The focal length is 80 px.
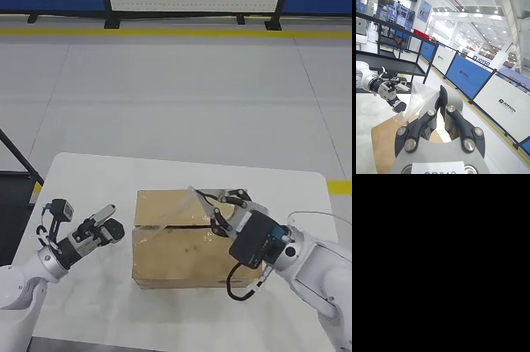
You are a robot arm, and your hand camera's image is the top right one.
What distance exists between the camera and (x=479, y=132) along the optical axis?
6.8 centimetres

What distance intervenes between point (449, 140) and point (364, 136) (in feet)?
1.574

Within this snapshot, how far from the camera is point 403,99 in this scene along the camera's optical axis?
0.672m

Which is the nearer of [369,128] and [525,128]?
[369,128]

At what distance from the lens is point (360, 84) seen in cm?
30.2

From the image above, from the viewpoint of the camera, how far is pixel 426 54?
285.1 cm

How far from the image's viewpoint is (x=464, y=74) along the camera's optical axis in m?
2.375

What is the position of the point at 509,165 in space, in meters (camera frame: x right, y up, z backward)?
(1.134, -1.341, -1.219)

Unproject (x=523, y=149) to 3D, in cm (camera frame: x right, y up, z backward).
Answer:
(177.5, -139.4, -157.9)

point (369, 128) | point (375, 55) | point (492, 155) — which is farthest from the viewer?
point (492, 155)

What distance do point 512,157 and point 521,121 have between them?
2.467 ft

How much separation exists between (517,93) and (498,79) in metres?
0.491

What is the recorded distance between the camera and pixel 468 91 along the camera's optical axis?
7.865 feet

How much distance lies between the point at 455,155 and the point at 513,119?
96.32 inches

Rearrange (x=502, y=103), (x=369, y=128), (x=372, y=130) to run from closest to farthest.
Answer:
(x=372, y=130)
(x=369, y=128)
(x=502, y=103)

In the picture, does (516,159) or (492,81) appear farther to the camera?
(492,81)

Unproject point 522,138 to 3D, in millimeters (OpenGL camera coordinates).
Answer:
(1747, -1131, -1608)

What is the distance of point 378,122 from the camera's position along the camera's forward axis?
0.450 m

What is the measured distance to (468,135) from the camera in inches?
2.61

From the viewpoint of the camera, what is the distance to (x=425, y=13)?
2471 mm

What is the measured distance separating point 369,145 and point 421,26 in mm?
3258

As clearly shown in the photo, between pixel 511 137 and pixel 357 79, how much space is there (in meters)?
2.727

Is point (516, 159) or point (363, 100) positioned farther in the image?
point (516, 159)
